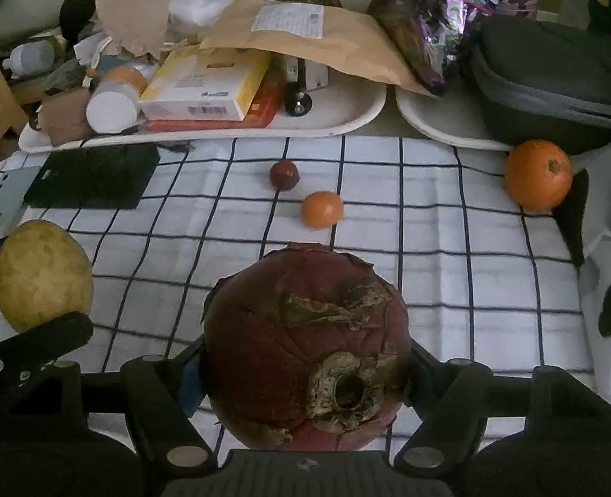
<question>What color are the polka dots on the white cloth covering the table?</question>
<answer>The white cloth has no polka dots; it has a grid of dark lines.</answer>
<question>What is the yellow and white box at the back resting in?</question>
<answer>The yellow and white box is resting in a white tray with other items.</answer>
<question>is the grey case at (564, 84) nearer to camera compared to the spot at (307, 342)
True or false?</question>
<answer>false</answer>
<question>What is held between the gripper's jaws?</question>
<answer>a large, round, dark red vegetable, like a beetroot or onion</answer>
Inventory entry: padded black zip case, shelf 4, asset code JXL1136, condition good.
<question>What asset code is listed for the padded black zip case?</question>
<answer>The asset code listed for the case is JXL1136.</answer>
